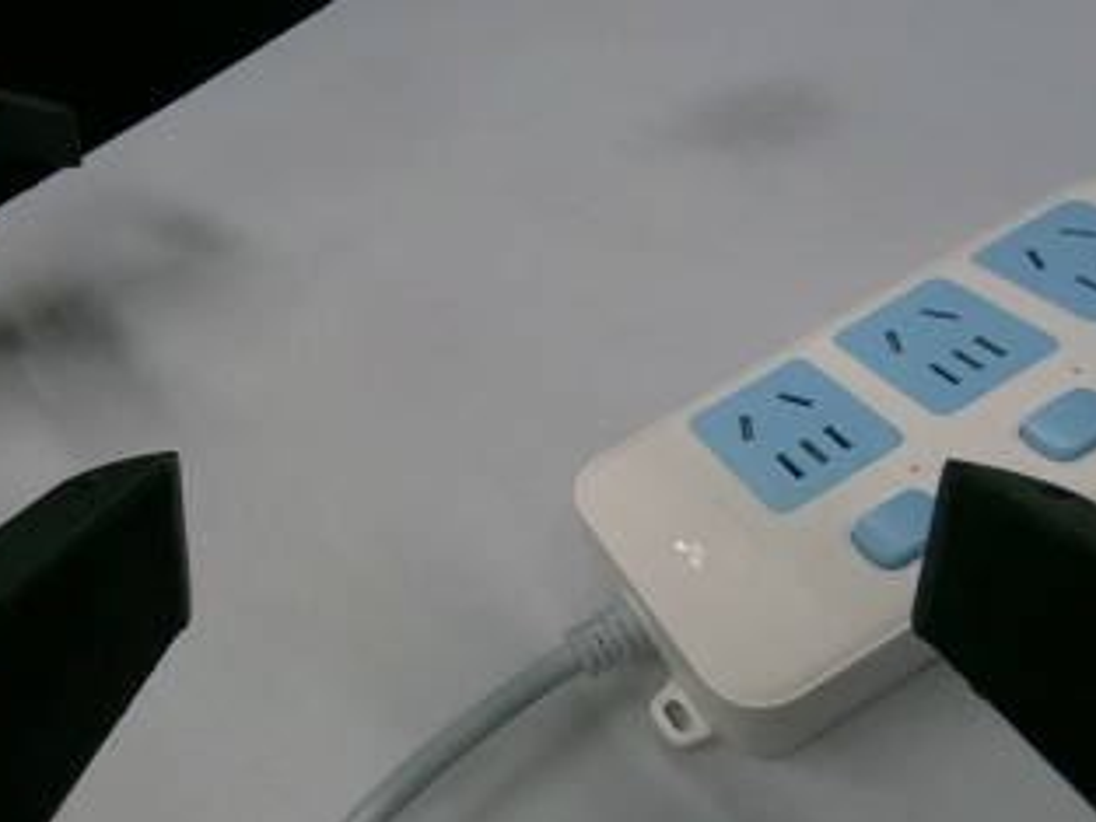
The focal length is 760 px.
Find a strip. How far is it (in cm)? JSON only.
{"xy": [940, 435], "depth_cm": 16.1}
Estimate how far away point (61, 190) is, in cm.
51.0
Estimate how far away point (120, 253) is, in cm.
41.5
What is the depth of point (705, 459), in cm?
17.5
